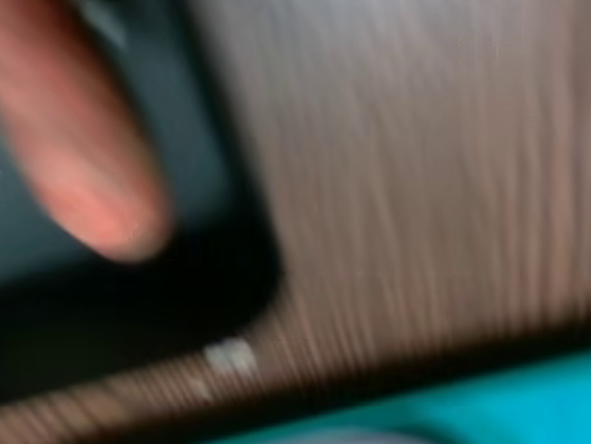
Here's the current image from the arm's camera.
Q: What is the direct line distance between the spot at pixel (545, 139) and the spot at pixel (566, 211), in cm?
A: 3.0
Q: What is the direct line distance between the spot at pixel (242, 97) and the spot at pixel (377, 369), in cm?
A: 12.4
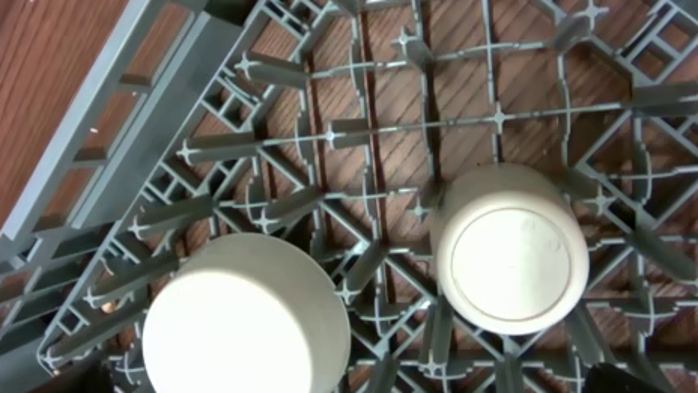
Q: What is the direct line distance between the spot at pixel (119, 137) and the spot at pixel (552, 142), in cm?
A: 24.8
Q: What is the direct line distance between the spot at pixel (608, 2) and the spot at pixel (418, 70), in cm?
A: 10.4
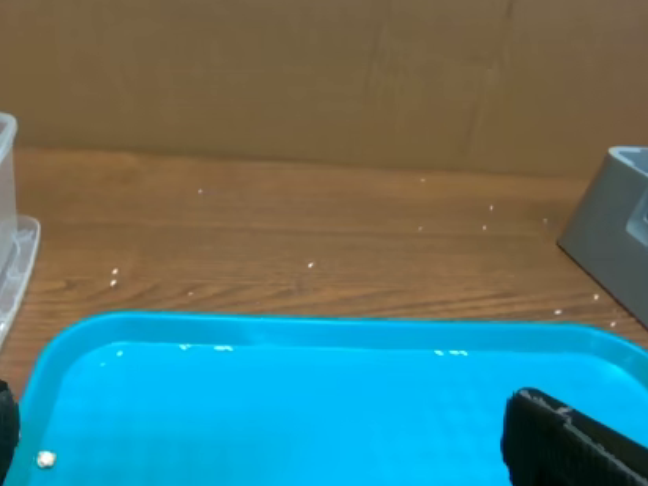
Q: What is the direct line distance between the spot at pixel (148, 331) and the spot at pixel (316, 299), in cm?
A: 13.1
Q: What is the direct line distance between the spot at pixel (629, 222) and the spot at pixel (216, 460), in cm?
A: 39.8
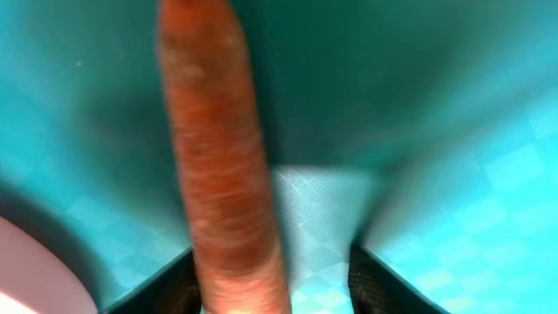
Q: What is the direct line distance between the spot at pixel (370, 214) and the spot at pixel (78, 83), in cm?
A: 8.1
Q: What is the direct line distance between the spot at pixel (457, 94) and the spot at pixel (263, 146), in cm?
A: 4.4
